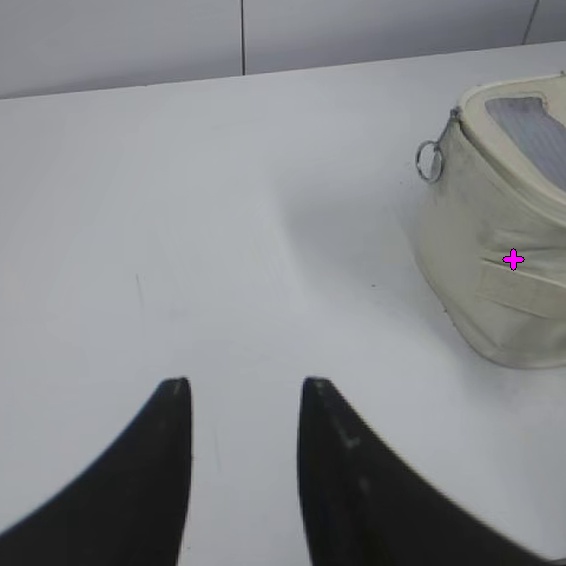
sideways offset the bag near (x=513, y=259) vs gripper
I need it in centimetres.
16.2 cm to the right
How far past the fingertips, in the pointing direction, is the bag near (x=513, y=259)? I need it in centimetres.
22.3 cm
